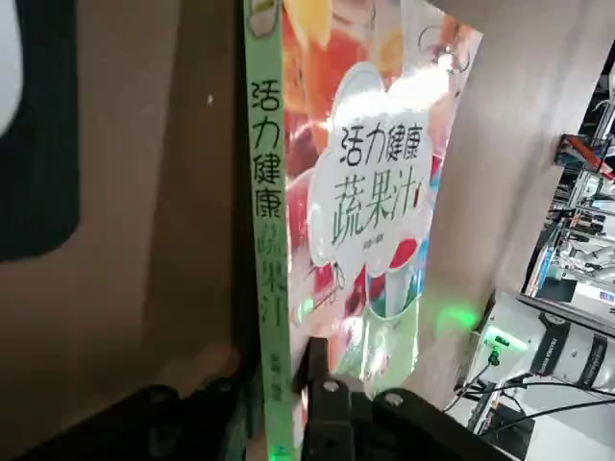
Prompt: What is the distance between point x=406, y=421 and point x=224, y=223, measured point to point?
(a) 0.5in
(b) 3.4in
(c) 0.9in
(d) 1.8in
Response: b

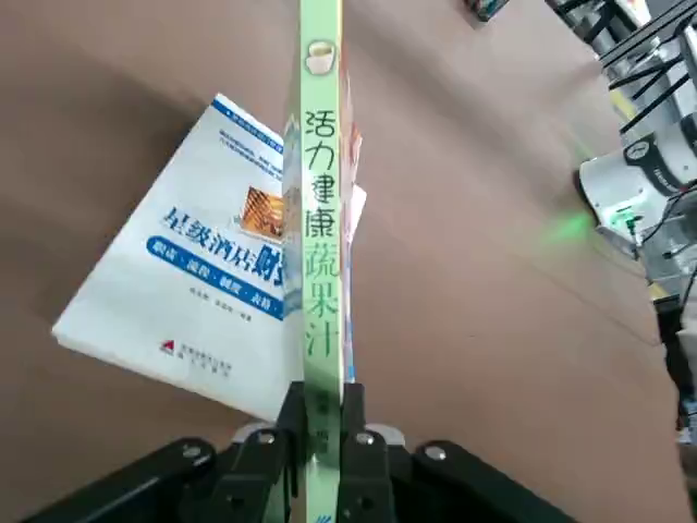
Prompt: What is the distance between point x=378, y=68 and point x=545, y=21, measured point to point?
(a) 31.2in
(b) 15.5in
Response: a

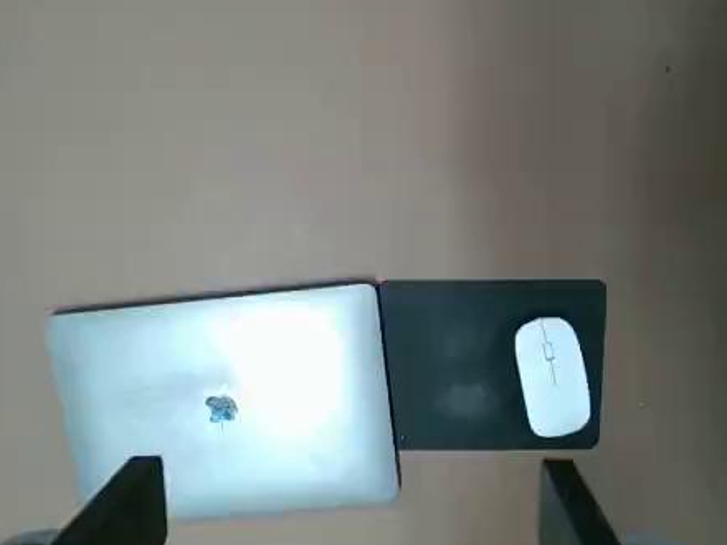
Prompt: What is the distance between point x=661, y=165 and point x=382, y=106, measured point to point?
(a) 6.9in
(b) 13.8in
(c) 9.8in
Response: c

